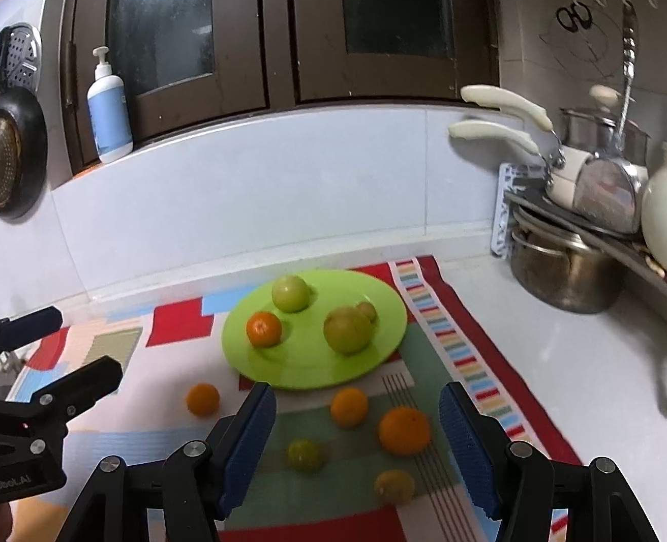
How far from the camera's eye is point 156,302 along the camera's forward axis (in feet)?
1.444

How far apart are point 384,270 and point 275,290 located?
162mm

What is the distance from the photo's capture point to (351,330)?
0.302 m

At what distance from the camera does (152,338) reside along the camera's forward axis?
0.389m

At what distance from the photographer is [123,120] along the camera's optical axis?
0.345 m

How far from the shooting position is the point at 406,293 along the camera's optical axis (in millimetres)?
418

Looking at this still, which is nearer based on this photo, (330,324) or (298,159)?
(330,324)

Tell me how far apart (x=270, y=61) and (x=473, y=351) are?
0.480m

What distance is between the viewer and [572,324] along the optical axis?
323mm

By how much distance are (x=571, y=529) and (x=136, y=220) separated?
0.522 m

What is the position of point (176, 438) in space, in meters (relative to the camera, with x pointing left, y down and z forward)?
(0.158, 0.157, 0.245)

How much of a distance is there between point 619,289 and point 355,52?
1.740ft

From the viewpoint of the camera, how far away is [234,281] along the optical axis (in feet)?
1.485

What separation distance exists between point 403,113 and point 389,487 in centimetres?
43.6

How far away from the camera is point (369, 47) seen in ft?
1.304

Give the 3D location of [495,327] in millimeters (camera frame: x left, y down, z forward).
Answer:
(-198, 66, 342)

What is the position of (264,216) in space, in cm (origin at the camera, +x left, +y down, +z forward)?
(9.8, -7.8, 43.4)

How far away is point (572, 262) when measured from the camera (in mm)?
313

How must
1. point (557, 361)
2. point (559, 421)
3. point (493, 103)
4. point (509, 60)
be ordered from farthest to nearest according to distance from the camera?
point (509, 60), point (493, 103), point (557, 361), point (559, 421)

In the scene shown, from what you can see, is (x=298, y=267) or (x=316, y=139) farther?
(x=298, y=267)

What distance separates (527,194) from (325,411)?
40.5 cm

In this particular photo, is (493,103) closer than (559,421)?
No

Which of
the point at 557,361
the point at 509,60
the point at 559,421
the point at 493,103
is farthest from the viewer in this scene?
the point at 509,60
